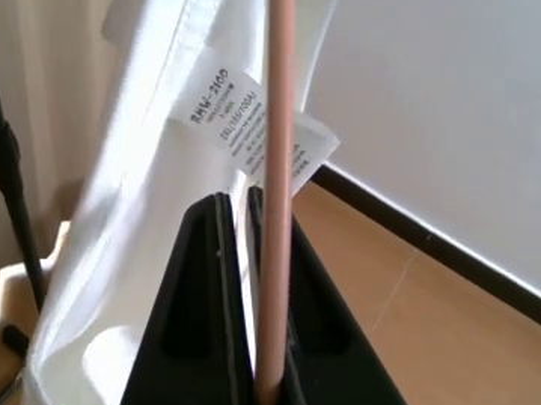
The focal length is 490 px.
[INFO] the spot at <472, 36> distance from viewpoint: 120.9 cm
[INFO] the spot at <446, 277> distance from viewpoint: 157.4 cm
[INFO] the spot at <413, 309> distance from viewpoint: 146.9 cm
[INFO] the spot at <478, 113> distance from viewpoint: 129.4 cm
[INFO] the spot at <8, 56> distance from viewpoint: 71.4 cm
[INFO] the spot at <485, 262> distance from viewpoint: 150.6 cm
